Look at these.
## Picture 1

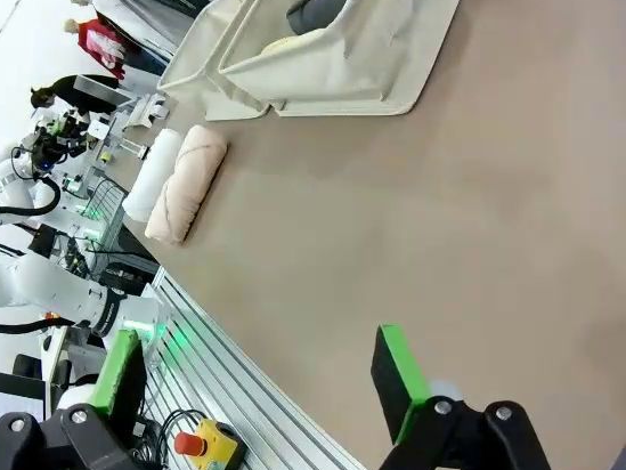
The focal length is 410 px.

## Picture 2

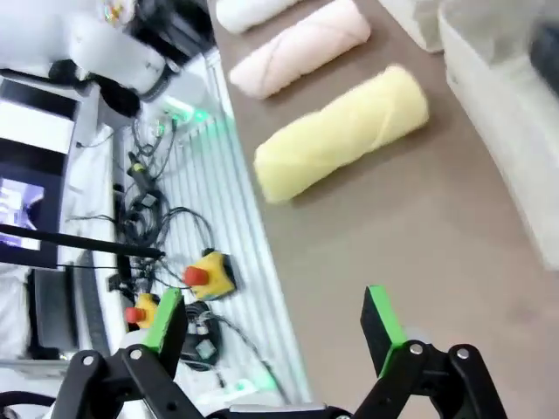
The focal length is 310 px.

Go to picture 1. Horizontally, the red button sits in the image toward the left.
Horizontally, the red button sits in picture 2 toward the left.
